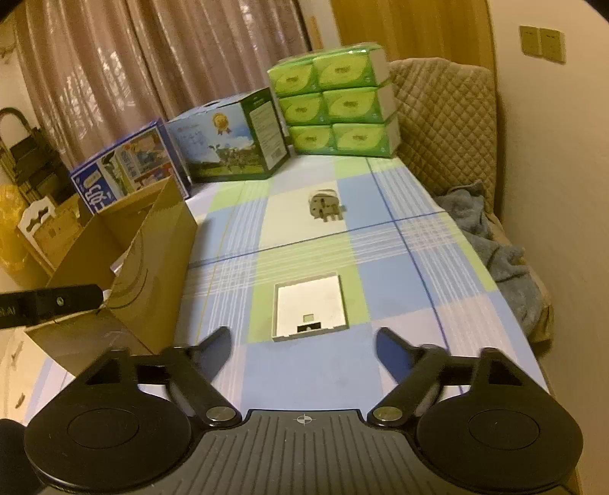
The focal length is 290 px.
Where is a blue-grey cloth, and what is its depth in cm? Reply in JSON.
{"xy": [499, 251], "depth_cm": 62.1}
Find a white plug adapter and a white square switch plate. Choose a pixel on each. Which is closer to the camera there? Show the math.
White plug adapter: pixel (326, 207), depth: about 47.2 cm
White square switch plate: pixel (310, 307), depth: about 35.1 cm
Compare the depths: 35.1 < 47.2
Closer: white square switch plate
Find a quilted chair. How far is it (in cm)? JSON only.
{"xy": [445, 125], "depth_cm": 67.8}
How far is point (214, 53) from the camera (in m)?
1.180
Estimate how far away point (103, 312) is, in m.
0.246
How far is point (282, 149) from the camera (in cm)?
68.2
